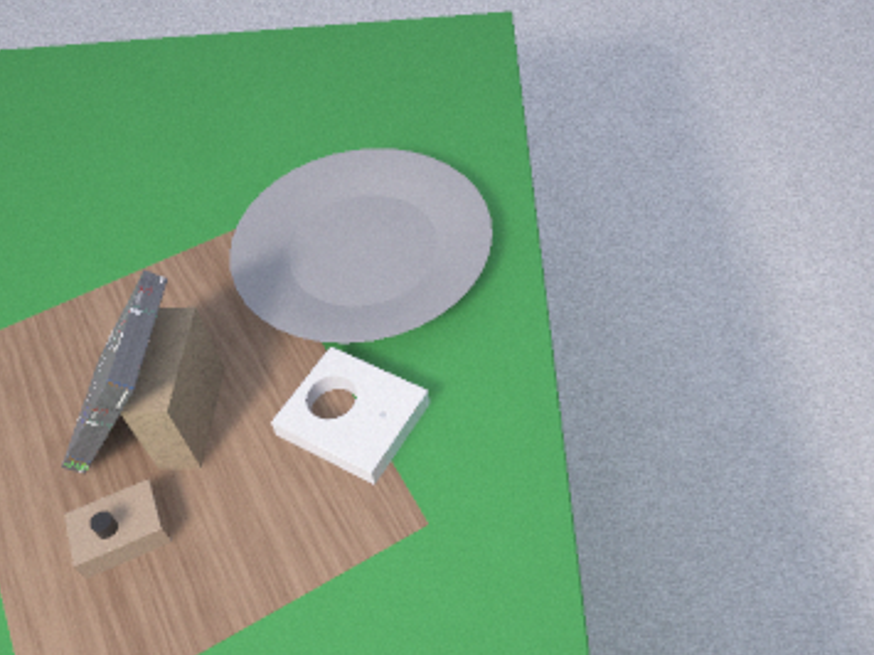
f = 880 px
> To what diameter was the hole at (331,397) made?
Approximately 4.3 cm
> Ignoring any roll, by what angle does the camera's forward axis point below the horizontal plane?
Approximately 53 deg
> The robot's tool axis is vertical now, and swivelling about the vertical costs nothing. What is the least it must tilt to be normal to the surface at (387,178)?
Approximately 18 deg
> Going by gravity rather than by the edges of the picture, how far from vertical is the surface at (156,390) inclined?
Approximately 89 deg
